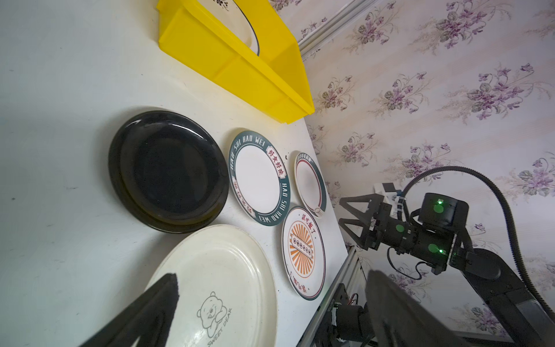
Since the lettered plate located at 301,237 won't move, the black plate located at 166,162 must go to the right in the image to meet it.
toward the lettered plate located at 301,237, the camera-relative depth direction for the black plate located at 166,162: farther
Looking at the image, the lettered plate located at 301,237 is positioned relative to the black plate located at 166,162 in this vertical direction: down.
